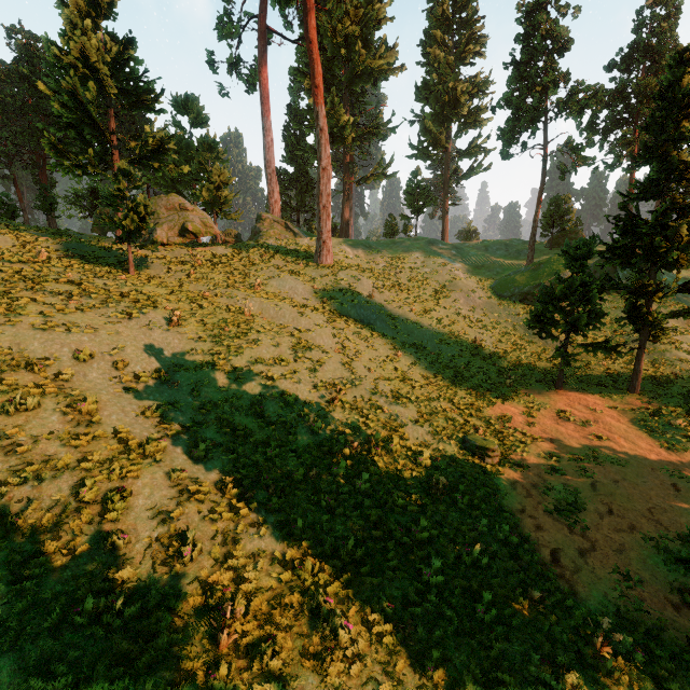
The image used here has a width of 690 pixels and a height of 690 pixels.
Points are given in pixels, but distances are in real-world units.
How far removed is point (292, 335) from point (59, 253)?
1566cm

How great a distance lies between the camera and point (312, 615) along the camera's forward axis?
718 cm

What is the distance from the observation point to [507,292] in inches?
1226

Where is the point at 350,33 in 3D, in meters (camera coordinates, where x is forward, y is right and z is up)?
(44.25, 0.76, 39.89)

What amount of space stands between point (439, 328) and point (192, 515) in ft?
70.5

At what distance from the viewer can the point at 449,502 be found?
11.6 m

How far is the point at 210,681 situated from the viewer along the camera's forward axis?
212 inches

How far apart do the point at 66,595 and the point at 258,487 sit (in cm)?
485

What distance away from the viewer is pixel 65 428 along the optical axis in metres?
9.06

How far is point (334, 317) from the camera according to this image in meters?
22.1

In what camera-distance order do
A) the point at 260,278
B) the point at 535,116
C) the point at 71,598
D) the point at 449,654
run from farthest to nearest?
1. the point at 535,116
2. the point at 260,278
3. the point at 449,654
4. the point at 71,598

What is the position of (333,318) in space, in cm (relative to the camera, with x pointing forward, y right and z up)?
(2175, -71, 167)

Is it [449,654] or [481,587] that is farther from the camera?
[481,587]

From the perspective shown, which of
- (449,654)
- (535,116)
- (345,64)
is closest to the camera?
(449,654)

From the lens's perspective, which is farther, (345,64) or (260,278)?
(345,64)

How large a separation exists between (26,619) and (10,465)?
3667 millimetres

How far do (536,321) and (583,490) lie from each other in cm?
993

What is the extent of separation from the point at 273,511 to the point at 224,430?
3624 mm

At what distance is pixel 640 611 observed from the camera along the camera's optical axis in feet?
28.9

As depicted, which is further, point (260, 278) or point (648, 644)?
point (260, 278)

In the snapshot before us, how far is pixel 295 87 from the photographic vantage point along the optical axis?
58438 millimetres

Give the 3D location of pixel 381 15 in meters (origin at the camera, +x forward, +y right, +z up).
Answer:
(44.72, 4.68, 42.69)

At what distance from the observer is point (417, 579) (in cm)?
855
